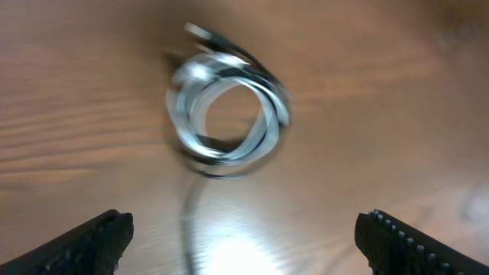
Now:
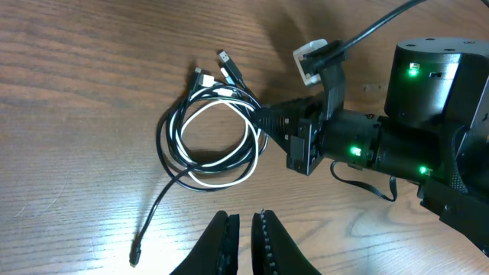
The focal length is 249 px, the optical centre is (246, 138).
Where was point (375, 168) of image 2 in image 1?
moved
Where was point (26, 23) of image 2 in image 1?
[89, 94]
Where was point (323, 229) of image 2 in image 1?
[428, 219]
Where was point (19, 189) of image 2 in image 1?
hidden
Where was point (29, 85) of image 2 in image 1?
[104, 147]
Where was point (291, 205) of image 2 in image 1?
[381, 200]
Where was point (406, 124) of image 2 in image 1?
moved
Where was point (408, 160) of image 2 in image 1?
moved
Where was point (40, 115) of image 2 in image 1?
[119, 171]
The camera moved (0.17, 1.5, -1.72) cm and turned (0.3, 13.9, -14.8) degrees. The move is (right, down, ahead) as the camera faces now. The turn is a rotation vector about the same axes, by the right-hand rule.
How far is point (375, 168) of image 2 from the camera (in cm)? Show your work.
Same point in image 1: it moved, so can't triangulate
Estimated depth ≈ 23.8 cm
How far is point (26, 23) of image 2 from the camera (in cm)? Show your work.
Same point in image 1: (89, 94)
Lens distortion: small
With the camera's turn undone = (89, 94) rotated by (-0.3, -13.9, 14.8) degrees = (10, 31)
Parallax in x = 10 - 26 = -16 px
Pixels from centre = 10 - 246 = -236 px
Depth = (focal length * move right - pixels from centre * move ahead) / parallax = (249 * 0.17 - (-236) * (-1.72)) / (-16) = (42.33 - 405.92) / (-16) = -363.59 / (-16) = 22.7 cm
